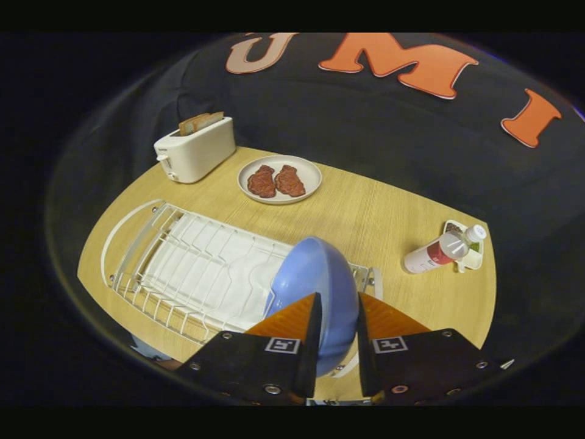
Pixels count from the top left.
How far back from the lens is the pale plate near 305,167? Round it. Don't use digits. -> eighteen inches
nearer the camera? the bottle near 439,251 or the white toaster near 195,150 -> the bottle
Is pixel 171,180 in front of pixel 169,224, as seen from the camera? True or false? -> false
